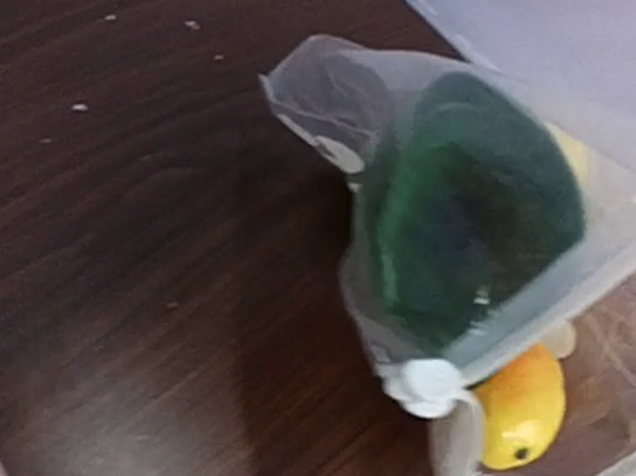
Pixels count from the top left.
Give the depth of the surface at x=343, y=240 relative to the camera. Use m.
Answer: 0.350
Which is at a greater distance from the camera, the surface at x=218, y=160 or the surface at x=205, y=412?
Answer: surface at x=218, y=160
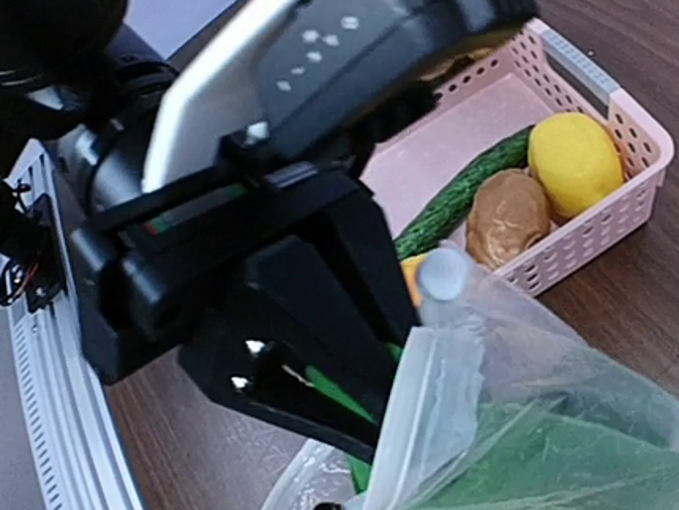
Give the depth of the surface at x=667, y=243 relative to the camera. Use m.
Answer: 0.331
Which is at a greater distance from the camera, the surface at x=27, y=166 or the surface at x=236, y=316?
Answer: surface at x=27, y=166
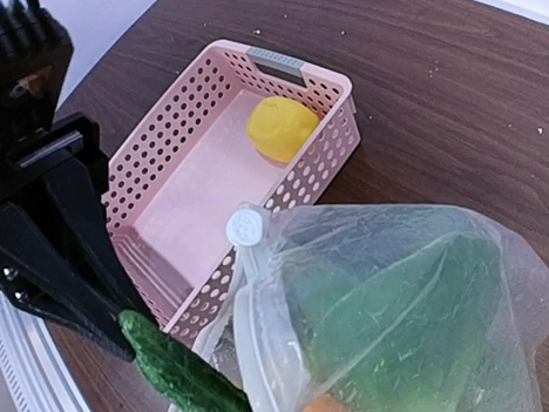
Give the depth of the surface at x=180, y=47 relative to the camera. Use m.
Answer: 0.626
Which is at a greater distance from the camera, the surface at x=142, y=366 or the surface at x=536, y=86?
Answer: surface at x=536, y=86
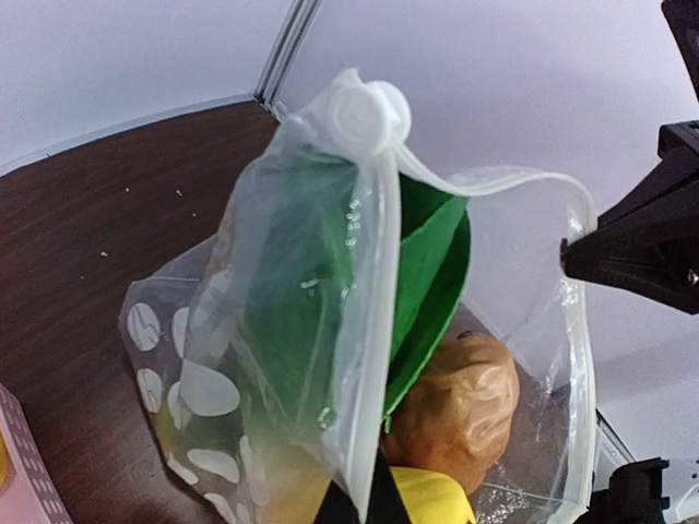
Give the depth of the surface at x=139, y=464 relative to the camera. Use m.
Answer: 0.214
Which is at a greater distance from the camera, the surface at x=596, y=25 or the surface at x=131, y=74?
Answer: surface at x=131, y=74
